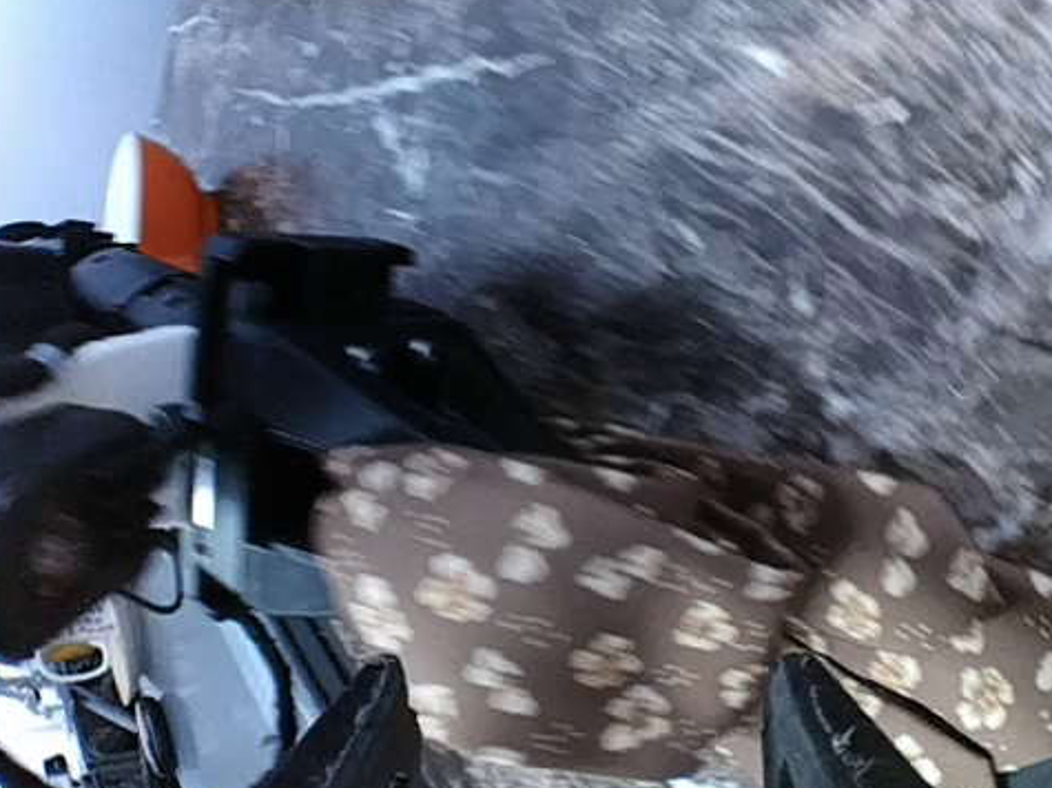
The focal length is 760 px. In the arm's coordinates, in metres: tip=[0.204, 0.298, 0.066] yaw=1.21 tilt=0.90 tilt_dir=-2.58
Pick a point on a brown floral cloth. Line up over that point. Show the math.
Brown floral cloth: pixel (588, 616)
Where the gripper would land: (671, 657)
Error right in the image ≈ -0.010 m
Error up in the image ≈ 0.006 m
Image right, in the arm's axes = (cos(yaw), sin(yaw)) = (cos(1.21), sin(1.21)) = (0.353, 0.936)
Image up, in the arm's axes = (-sin(yaw), cos(yaw)) = (-0.936, 0.353)
Move = error right × image right + error up × image up = -0.010 × (0.353, 0.936) + 0.006 × (-0.936, 0.353) = (-0.009, -0.007) m
Goal = tip + move = (0.204, 0.298) + (-0.009, -0.007) = (0.195, 0.291) m
Distance to move = √((-0.009)² + (-0.007)²) = 0.011 m
Lined up before the move (within 0.02 m)? 0.011 < 0.02, so yes
